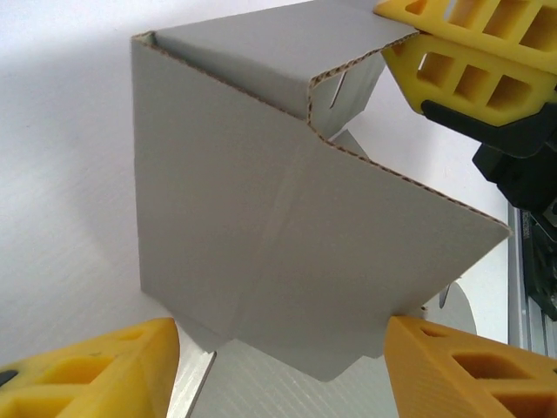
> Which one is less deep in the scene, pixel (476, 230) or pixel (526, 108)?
Pixel (476, 230)
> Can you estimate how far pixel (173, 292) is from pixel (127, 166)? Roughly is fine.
7 centimeters
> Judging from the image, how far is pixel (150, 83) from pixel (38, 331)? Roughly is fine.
10 centimeters
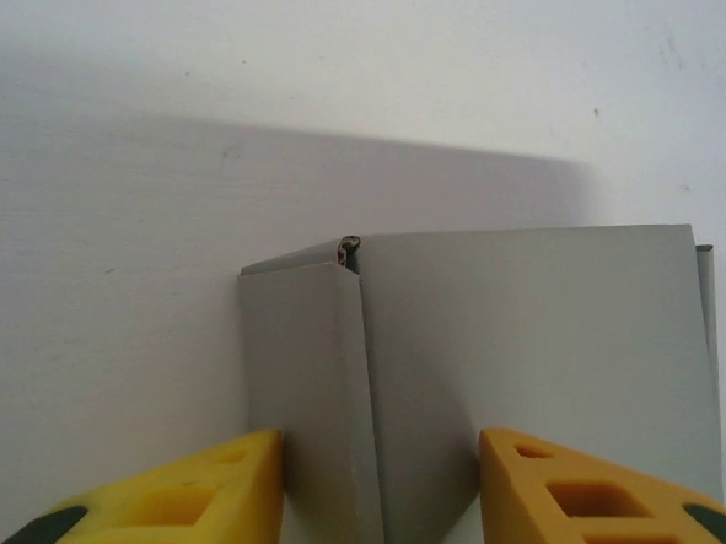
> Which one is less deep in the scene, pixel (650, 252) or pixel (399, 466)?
Pixel (399, 466)
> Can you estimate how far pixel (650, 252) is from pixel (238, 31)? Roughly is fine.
11 centimeters
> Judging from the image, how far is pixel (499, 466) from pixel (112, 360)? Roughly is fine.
7 centimeters
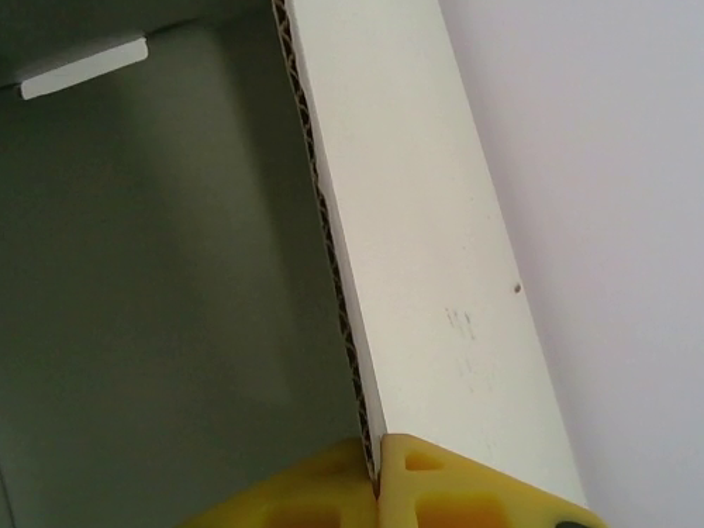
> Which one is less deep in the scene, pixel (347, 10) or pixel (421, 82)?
Pixel (347, 10)
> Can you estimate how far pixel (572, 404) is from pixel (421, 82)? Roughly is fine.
32 centimeters
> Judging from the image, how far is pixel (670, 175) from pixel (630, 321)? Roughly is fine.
12 centimeters
